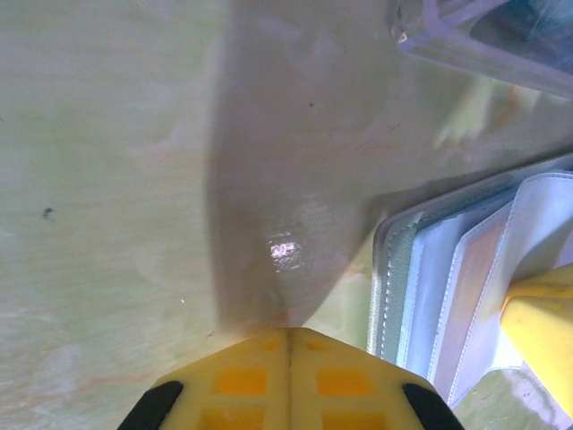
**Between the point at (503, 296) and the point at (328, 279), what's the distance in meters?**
I get 0.084 metres.

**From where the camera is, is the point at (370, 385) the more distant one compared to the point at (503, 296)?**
No.

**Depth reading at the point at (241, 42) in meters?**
It's 0.061 metres away.

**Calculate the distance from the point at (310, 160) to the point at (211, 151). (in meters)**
Close to 0.022 metres.

